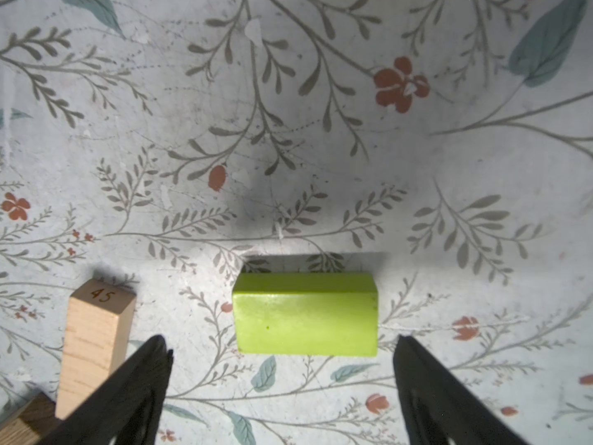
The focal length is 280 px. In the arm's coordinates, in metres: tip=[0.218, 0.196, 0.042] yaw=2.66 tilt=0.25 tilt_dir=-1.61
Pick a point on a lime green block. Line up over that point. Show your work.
Lime green block: at (305, 318)
Spot straight below the gripper: (292, 309)
Error right in the picture ≈ 0.005 m
Error up in the picture ≈ -0.004 m
Picture right, in the arm's axes = (cos(yaw), sin(yaw)) = (cos(2.66), sin(2.66)) = (-0.886, 0.463)
Picture up, in the arm's axes = (-sin(yaw), cos(yaw)) = (-0.463, -0.886)
Move = error right · picture right + error up · picture up = 0.005 · (-0.886, 0.463) + (-0.004) · (-0.463, -0.886) = (-0.003, 0.006) m
Target = tip + move = (0.218, 0.196) + (-0.003, 0.006) = (0.215, 0.202) m
Length of the move = √((-0.003)² + 0.006²) = 0.007 m
Already lined up (within 0.02 m)? 0.007 < 0.02, so yes
